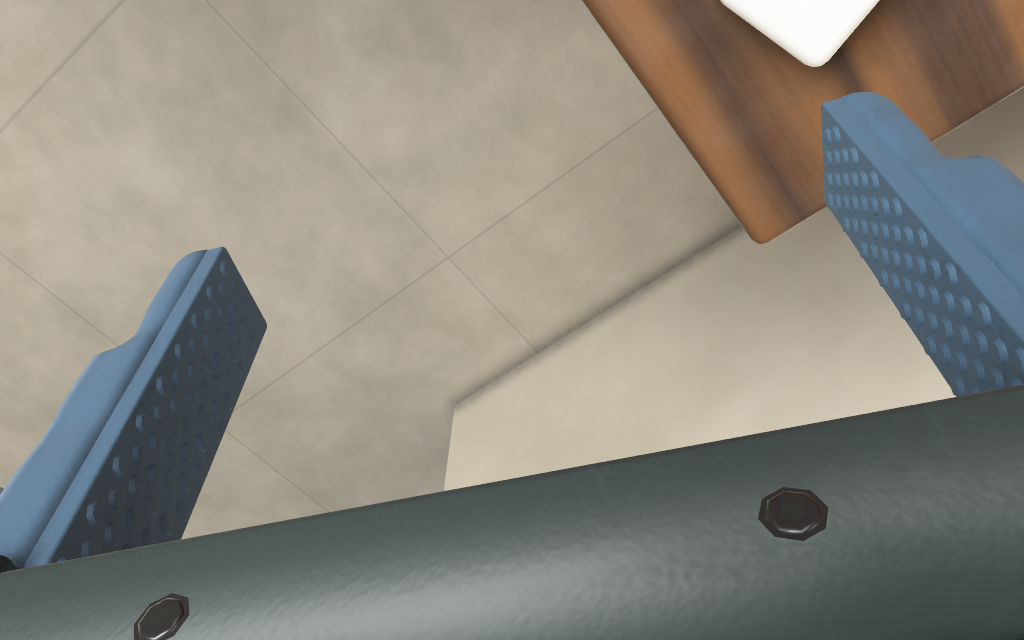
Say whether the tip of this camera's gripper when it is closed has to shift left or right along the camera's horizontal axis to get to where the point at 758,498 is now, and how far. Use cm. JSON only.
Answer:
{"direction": "right", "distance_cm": 1.7}

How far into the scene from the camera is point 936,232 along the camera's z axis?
0.332ft

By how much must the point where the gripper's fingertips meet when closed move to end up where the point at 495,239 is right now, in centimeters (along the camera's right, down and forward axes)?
(-2.9, -11.6, 119.3)

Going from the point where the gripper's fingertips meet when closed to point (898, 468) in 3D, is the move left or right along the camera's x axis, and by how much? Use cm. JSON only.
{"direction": "right", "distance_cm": 2.7}

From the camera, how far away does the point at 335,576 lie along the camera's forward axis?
0.212ft

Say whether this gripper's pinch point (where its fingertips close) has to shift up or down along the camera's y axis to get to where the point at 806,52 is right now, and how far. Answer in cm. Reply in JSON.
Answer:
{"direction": "up", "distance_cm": 11.6}

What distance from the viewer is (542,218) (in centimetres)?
132.1

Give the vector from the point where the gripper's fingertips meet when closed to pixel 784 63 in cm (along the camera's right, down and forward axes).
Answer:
(14.7, -12.2, 28.8)

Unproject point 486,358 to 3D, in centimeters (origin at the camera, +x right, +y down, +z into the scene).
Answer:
(-4.7, 7.1, 147.8)

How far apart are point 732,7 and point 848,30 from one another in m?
0.059

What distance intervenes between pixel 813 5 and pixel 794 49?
2.2cm

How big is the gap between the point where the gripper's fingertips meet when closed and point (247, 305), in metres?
0.055

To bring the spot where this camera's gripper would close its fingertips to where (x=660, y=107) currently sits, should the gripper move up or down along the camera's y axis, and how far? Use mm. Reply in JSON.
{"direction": "up", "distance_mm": 103}

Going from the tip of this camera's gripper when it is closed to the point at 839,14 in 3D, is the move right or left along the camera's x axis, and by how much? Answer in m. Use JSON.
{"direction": "right", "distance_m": 0.158}

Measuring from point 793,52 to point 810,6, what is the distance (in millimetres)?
23

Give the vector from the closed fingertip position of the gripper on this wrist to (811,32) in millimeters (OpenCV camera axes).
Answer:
(146, -123, 246)

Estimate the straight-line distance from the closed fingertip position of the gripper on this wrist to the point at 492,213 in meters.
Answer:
1.178

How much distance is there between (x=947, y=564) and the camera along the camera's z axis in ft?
0.171

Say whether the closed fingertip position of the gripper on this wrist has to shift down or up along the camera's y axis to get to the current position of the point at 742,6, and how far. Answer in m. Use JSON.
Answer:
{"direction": "up", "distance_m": 0.134}

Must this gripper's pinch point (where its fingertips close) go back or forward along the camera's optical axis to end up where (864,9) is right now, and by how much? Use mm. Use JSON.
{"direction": "forward", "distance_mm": 240}
